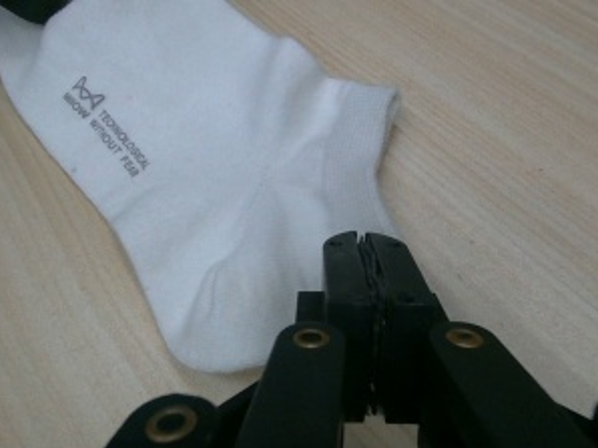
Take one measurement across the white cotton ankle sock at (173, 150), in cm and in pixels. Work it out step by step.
True size: about 8.1 cm
Edges: (93, 202), (313, 62)
Size in the image = sqrt((313 - 93)^2 + (202 - 62)^2) = 261 px
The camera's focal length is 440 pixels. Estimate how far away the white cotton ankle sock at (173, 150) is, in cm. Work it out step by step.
Depth = focal length * true size / size in the image = 440 * 8.1 / 261 = 13.7 cm
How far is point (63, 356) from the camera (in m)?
0.116
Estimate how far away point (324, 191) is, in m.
0.105
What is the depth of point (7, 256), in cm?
13.0
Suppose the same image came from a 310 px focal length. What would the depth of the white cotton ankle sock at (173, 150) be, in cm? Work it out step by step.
Depth = focal length * true size / size in the image = 310 * 8.1 / 261 = 9.6 cm
